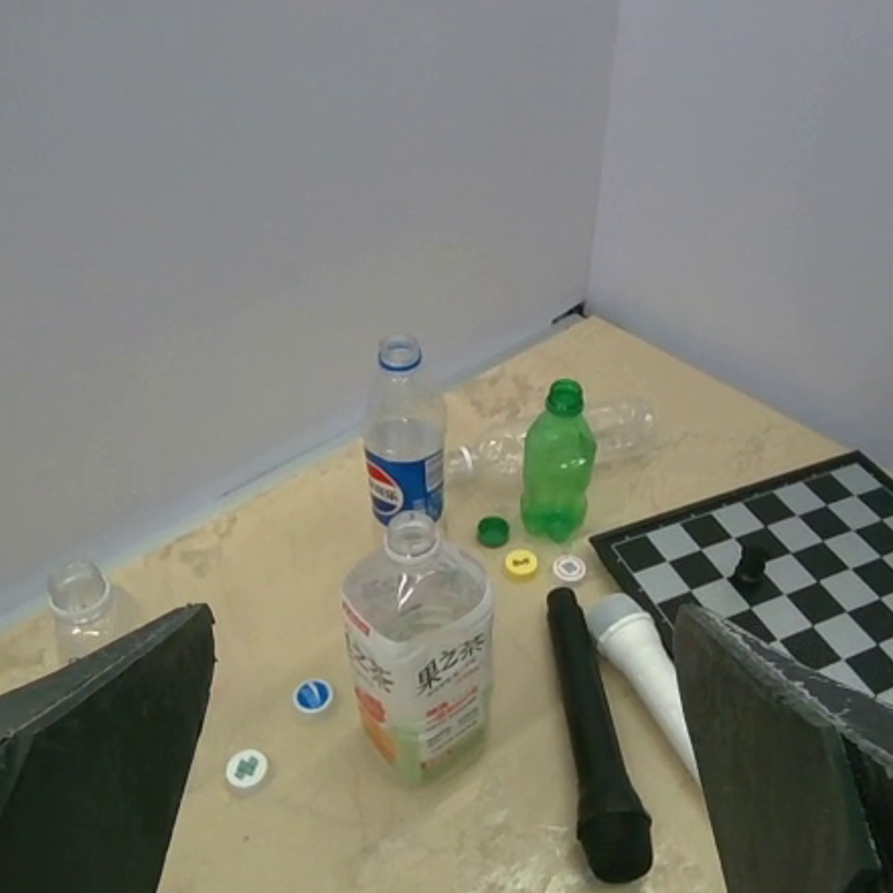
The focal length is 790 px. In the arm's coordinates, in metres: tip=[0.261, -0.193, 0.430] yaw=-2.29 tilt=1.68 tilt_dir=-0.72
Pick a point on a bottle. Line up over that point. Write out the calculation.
Bottle: pixel (416, 598)
Spot straight below the gripper: below the image
Gap right in the image ≈ -0.026 m
Gap up in the image ≈ 0.200 m
Image right, in the arm's axes = (cos(yaw), sin(yaw)) = (cos(-2.29), sin(-2.29)) = (-0.659, -0.752)
Image up, in the arm's axes = (-sin(yaw), cos(yaw)) = (0.752, -0.659)
Move = gap right · image right + gap up · image up = -0.026 · (-0.659, -0.752) + 0.200 · (0.752, -0.659) = (0.168, -0.112) m
New position = tip + move = (0.261, -0.193) + (0.168, -0.112) = (0.429, -0.305) m
Distance to move = √(0.168² + (-0.112)²) = 0.202 m
Already lined up (within 0.02 m)? 0.202 ≥ 0.02, so no
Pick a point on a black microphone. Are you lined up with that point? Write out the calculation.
Black microphone: pixel (614, 825)
Spot straight below the gripper: below the image
Gap right in the image ≈ 0.095 m
Gap up in the image ≈ 0.135 m
Image right, in the arm's axes = (cos(yaw), sin(yaw)) = (cos(-2.29), sin(-2.29)) = (-0.659, -0.752)
Image up, in the arm's axes = (-sin(yaw), cos(yaw)) = (0.752, -0.659)
Move = gap right · image right + gap up · image up = 0.095 · (-0.659, -0.752) + 0.135 · (0.752, -0.659) = (0.039, -0.160) m
New position = tip + move = (0.261, -0.193) + (0.039, -0.160) = (0.300, -0.353) m
Distance to move = √(0.039² + (-0.160)²) = 0.165 m
Lined up (within 0.02 m)? 0.165 ≥ 0.02, so no
